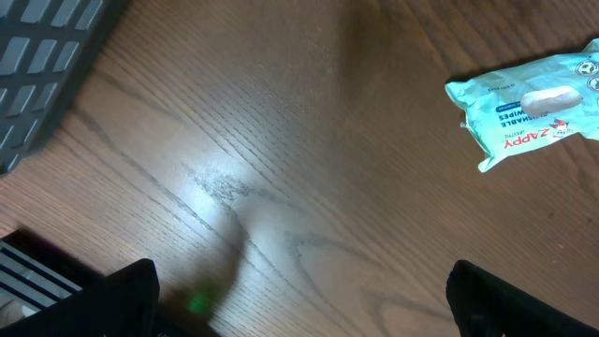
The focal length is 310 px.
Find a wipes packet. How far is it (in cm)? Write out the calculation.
Position in the image: (529, 103)
Edge pixels: (522, 64), (546, 144)
Size in pixels = sqrt((546 - 522)**2 + (144 - 64)**2) = 84 px
Real size ~ 6.9 cm
Distance = focal length * real size / size in pixels = 310 * 6.9 / 84 = 25.5 cm
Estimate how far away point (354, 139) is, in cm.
28.3
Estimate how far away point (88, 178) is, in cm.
29.9
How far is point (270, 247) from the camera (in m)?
0.316
